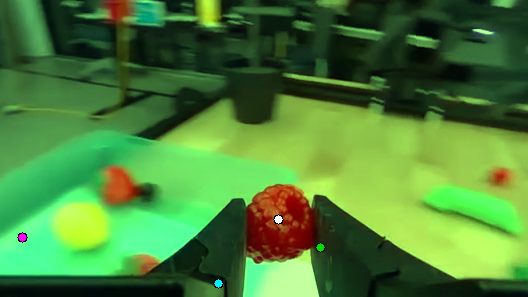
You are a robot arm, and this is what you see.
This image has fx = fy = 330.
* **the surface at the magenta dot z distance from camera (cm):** 31
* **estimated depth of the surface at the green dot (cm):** 9
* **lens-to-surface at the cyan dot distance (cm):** 6
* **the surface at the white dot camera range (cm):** 10
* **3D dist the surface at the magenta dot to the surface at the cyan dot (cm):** 35
